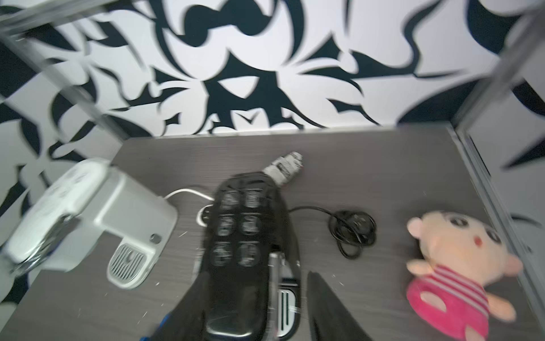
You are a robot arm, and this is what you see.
Is the black coffee machine @ (244, 251) less than 300 mm away from the gripper tips or not? (Y/N)
Y

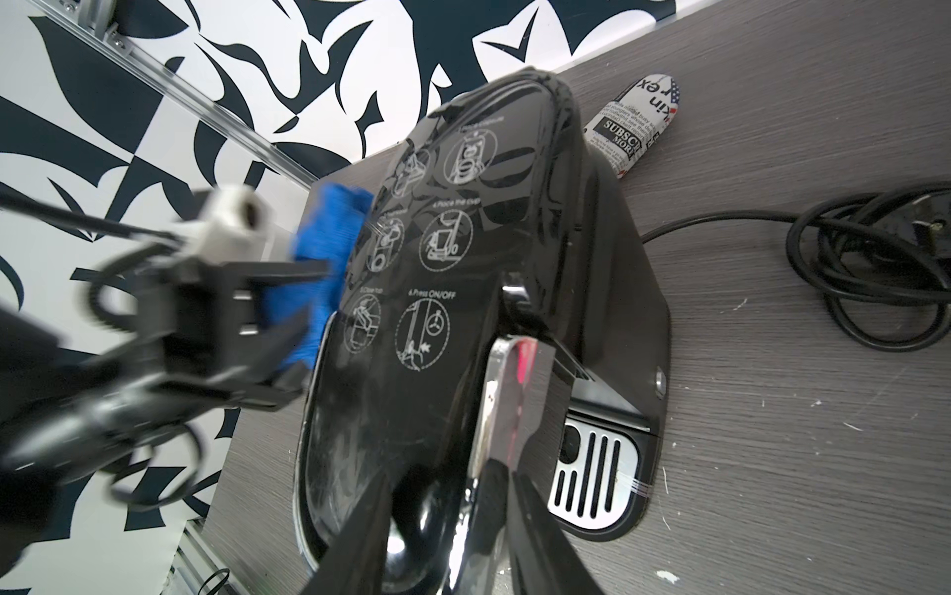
Is the gloss @ (324, 258) less than 100 mm away from the gripper tips or not? (Y/N)
N

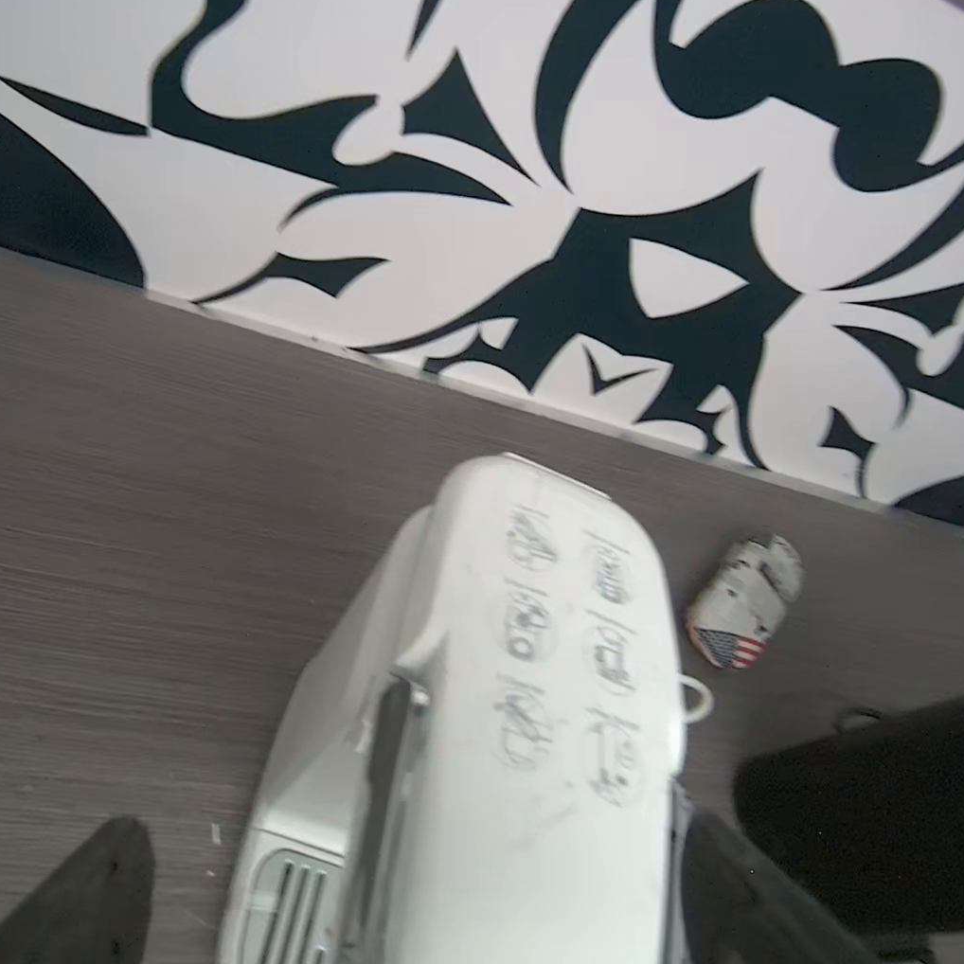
Is the white coffee machine @ (518, 785) less than 50 mm away from the gripper tips or not? (Y/N)
N

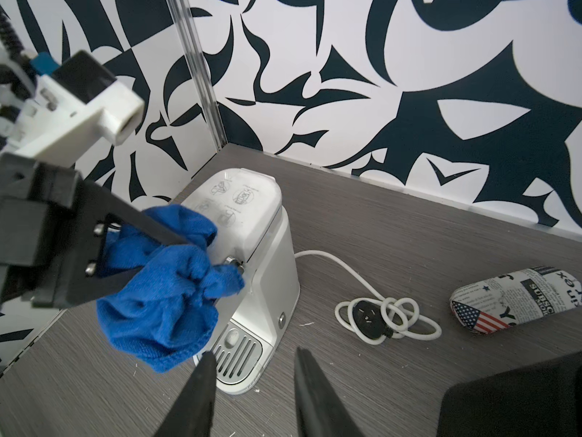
Is the white coffee machine @ (263, 235) less than 110 mm away from the gripper tips or not? (Y/N)
N

